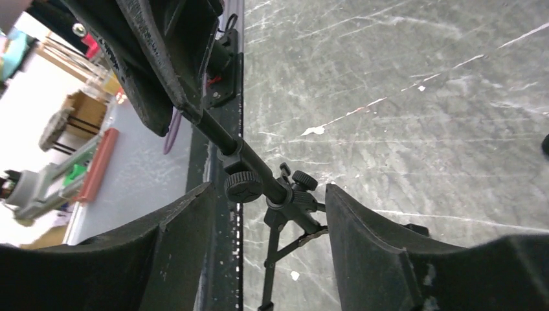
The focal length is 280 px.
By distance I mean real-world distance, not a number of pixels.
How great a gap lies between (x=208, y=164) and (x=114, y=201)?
0.303 meters

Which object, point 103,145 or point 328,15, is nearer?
point 328,15

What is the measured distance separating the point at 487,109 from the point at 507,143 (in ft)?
0.124

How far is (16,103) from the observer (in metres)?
2.255

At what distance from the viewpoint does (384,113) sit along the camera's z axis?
31.9cm

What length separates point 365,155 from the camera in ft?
1.021

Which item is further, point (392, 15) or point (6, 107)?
point (6, 107)

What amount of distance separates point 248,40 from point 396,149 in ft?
1.334

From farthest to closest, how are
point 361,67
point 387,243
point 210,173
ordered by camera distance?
point 210,173 → point 361,67 → point 387,243

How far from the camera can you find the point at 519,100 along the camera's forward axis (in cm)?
24.7

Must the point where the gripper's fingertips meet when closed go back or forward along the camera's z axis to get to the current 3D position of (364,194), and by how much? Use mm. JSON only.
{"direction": "forward", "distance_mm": 144}

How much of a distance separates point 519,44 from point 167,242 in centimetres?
34.6

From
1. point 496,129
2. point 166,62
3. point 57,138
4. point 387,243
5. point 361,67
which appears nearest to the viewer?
point 387,243

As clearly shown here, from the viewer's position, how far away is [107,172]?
702 millimetres

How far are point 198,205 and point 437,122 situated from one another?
258 millimetres

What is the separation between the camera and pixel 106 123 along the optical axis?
86.4cm

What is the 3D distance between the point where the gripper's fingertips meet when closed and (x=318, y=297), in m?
0.182

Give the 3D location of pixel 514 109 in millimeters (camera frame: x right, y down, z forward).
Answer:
(208, -40, 246)

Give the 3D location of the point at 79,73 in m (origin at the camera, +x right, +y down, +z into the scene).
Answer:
(-1.793, -0.724, 2.497)

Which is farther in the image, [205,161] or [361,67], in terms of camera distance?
[205,161]

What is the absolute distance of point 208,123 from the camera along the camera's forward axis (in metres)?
0.144

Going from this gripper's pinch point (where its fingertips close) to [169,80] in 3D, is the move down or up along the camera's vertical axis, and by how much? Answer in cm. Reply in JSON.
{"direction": "up", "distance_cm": 4.8}

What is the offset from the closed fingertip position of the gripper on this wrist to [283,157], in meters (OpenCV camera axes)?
(0.011, -0.014, 0.231)

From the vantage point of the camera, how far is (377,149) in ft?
1.002

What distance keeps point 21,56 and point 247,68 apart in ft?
9.168

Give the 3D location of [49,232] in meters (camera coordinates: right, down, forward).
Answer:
(-0.772, 0.262, 0.932)

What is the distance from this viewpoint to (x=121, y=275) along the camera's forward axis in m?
0.061
